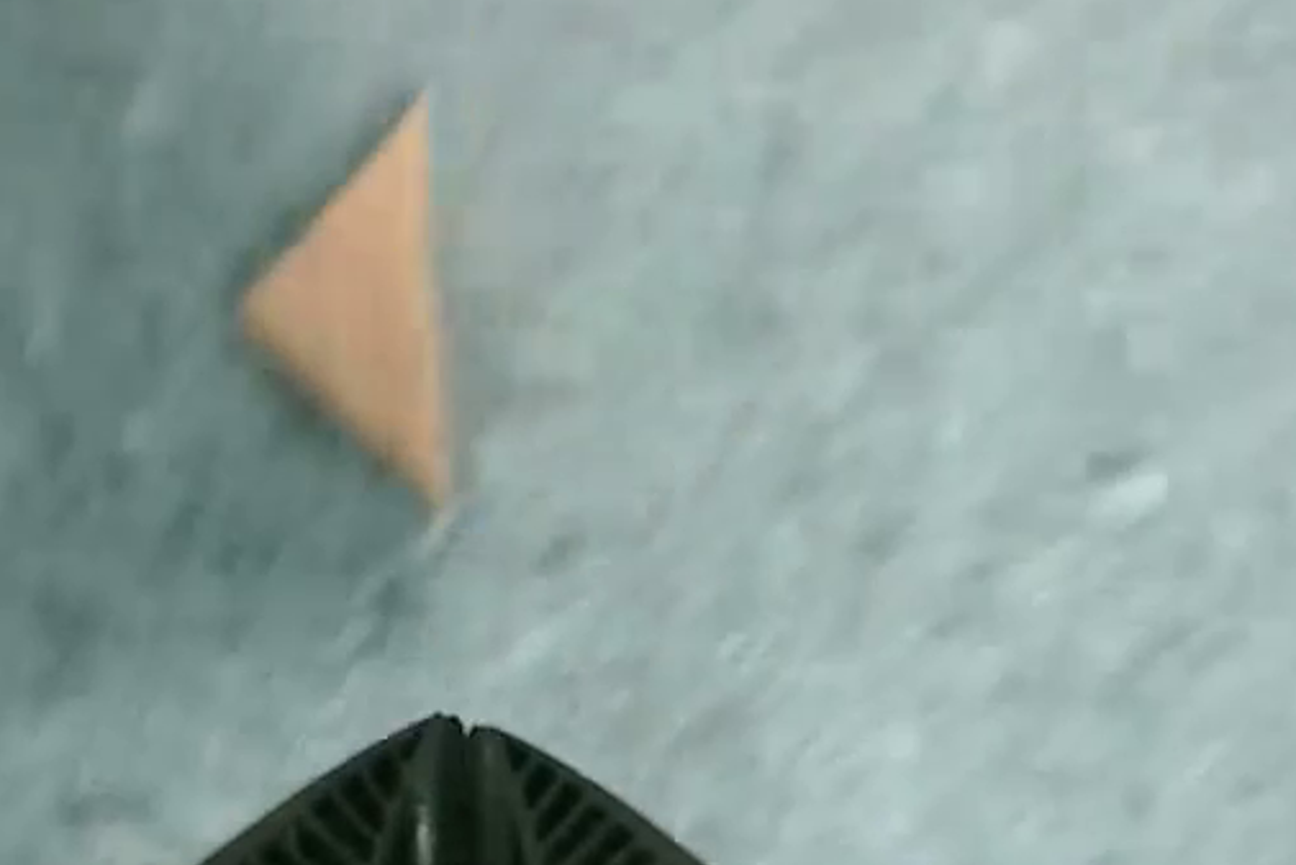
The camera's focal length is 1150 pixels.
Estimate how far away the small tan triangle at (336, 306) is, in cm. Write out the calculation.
Actual size: about 2.6 cm
Endpoints: (242, 314), (439, 299)
Size in the image = sqrt((439 - 242)^2 + (314 - 299)^2) = 198 px
Depth = focal length * actual size / size in the image = 1150 * 2.6 / 198 = 15.1 cm
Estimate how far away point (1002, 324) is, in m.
0.158
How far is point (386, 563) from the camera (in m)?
0.154
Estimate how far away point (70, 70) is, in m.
0.153
